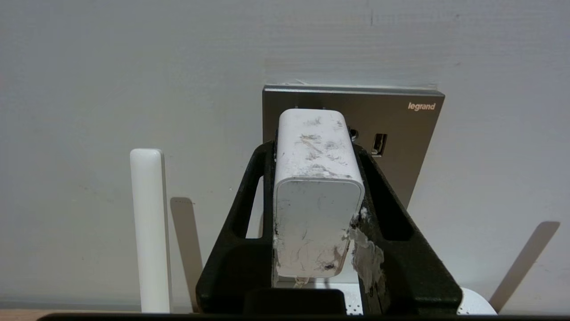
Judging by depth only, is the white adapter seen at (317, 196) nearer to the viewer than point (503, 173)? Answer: Yep
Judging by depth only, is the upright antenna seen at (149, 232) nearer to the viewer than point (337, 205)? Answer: Nope
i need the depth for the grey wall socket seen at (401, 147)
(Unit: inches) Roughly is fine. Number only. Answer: 6
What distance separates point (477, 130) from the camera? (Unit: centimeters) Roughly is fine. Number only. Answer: 15
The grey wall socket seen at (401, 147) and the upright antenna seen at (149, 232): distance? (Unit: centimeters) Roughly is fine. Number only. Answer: 12
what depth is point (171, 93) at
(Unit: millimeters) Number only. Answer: 138
